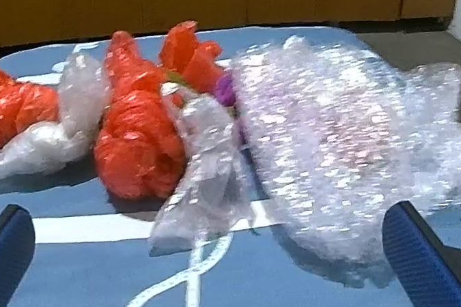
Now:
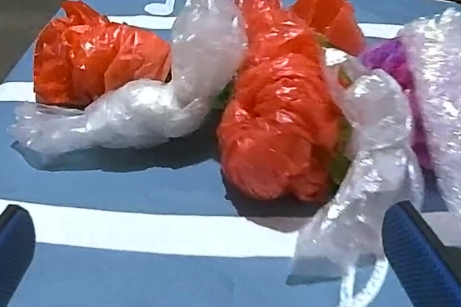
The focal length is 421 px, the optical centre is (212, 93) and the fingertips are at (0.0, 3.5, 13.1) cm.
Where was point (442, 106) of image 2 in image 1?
[257, 113]
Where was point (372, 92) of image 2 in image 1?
[197, 110]
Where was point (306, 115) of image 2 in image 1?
[147, 132]
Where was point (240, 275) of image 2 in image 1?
[116, 253]
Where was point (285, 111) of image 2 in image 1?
[132, 131]
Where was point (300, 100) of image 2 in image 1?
[141, 122]
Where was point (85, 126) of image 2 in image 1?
[2, 160]
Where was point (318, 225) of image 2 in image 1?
[164, 210]
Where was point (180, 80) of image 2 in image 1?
[66, 119]
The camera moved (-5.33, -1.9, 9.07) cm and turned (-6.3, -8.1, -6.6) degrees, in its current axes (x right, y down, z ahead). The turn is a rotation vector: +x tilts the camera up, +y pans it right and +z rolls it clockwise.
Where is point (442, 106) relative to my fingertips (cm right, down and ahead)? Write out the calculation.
Match in image 1: (257, 113)
Lens distortion: too large to triangulate
Depth ~ 21.4 cm
Right of the camera ~ 13.1 cm
Down from the camera ~ 0.7 cm
Offset = (right, down, depth) - fingertips = (13.1, 0.7, 21.4) - (0.0, 3.5, 13.1) = (13.1, -2.8, 8.3) cm
Between the fingers? no
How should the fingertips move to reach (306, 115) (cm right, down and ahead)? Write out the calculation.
Match in image 1: (147, 132)
Lens distortion: small
Corrected for the turn = (147, 132) rotated by (6.3, 8.1, 6.6) degrees = (206, 81)
Shift in x = 206 - 306 = -100 px
Pixels from centre = 206 - 212 = -6 px
Depth = (focal length * move right - pixels from centre * move ahead) / shift = (421 * (-5.33) - (-6) * 9.07) / (-100) = (-2243.93 - (-54.42)) / (-100) = -2189.51 / (-100) = 21.9 cm
Right of the camera = (x - centre x) * depth / focal length = (306 - 212) * 21.9 / 421 = 4.9 cm
Down from the camera = (y - centre y) * depth / focal length = (115 - 93) * 21.9 / 421 = 1.1 cm
Offset = (right, down, depth) - fingertips = (4.9, 1.1, 21.9) - (0.0, 3.5, 13.1) = (4.9, -2.4, 8.8) cm
Between the fingers? no
